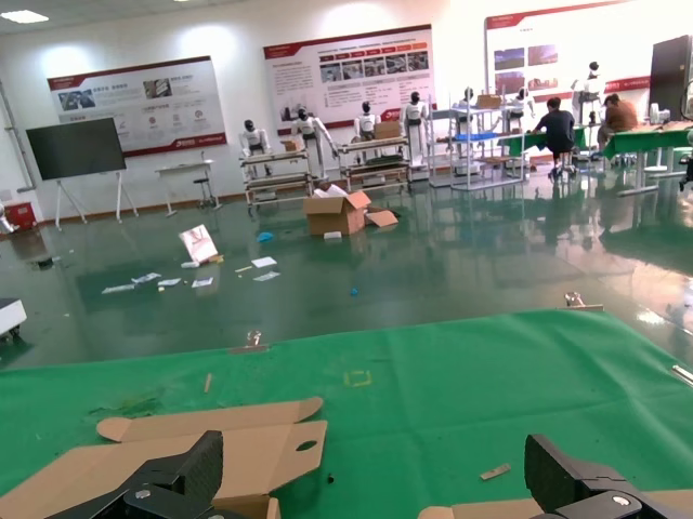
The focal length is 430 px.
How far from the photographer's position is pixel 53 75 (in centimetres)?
572.4

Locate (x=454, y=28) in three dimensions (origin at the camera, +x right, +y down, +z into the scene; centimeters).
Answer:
(142.4, -316.2, 568.9)

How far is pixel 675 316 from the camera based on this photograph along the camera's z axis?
2.21 meters

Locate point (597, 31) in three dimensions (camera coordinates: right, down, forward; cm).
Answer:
(322.4, -299.5, 544.4)

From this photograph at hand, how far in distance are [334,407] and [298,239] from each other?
398.3 cm

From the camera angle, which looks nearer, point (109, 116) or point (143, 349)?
point (143, 349)

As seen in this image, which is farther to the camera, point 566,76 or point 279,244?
point 566,76

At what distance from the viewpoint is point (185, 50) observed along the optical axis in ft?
18.43

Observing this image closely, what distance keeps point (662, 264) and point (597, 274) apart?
1.484 ft

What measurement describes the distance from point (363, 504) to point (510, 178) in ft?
20.01

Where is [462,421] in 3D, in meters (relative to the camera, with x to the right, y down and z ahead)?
(0.139, 0.194, 0.514)

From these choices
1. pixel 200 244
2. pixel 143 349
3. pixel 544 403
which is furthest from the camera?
pixel 200 244

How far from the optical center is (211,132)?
588.6cm

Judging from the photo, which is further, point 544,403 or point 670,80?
point 670,80

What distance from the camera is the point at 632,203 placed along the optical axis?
4299 millimetres

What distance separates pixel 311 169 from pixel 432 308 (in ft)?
12.15

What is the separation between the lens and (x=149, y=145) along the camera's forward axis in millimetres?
5982

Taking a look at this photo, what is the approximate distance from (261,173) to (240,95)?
108.0cm

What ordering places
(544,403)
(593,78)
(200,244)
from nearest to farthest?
1. (544,403)
2. (200,244)
3. (593,78)

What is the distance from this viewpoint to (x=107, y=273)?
3.98 meters

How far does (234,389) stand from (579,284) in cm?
264.6

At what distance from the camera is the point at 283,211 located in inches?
227.50

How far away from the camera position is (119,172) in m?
5.94
